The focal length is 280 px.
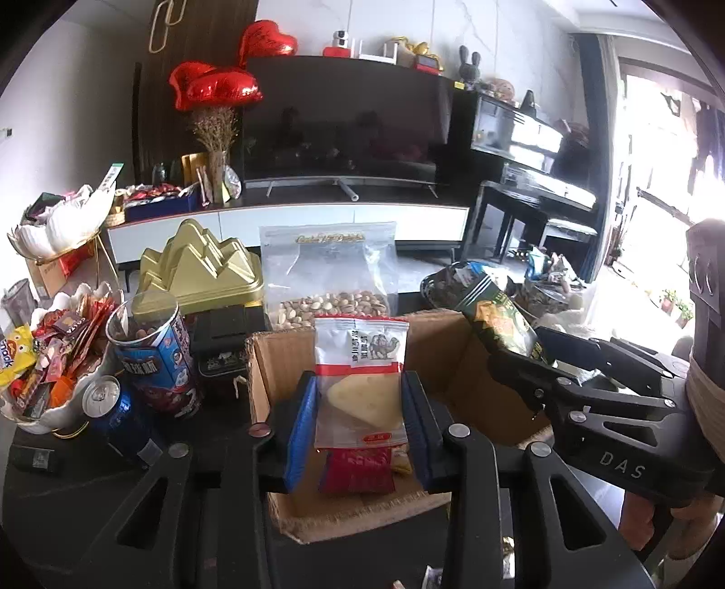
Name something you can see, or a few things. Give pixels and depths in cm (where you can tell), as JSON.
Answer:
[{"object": "red packet", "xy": [356, 471], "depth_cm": 23.6}, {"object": "gold tin", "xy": [200, 272], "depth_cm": 32.9}, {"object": "blue can", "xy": [113, 417]}, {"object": "green packet", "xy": [499, 317], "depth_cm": 14.8}, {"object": "open cardboard box", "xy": [281, 363], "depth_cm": 23.6}, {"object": "blue tube", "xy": [154, 349], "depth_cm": 22.2}]

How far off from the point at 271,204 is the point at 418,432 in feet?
4.17

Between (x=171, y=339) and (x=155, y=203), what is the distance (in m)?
1.16

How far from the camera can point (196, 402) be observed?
0.30 meters

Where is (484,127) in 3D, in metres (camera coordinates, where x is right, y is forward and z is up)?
(0.742, 1.280, 1.074)

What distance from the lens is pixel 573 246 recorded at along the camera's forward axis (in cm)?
166.1

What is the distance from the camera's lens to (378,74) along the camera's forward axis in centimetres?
109.4

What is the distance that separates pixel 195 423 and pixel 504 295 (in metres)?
0.36

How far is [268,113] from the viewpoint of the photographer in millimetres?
1112

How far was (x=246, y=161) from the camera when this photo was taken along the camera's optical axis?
1.24 m

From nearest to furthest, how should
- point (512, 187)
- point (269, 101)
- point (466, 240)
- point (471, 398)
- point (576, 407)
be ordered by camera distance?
point (576, 407) < point (471, 398) < point (269, 101) < point (512, 187) < point (466, 240)

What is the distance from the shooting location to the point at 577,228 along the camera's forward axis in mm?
1429

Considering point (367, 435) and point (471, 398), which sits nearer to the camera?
point (367, 435)

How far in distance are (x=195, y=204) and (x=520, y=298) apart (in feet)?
4.43

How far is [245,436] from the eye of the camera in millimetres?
73

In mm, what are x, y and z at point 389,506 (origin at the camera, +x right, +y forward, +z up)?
(16, 121, -106)

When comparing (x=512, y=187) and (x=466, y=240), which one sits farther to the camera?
(x=466, y=240)

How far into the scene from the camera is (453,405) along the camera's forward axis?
0.34m
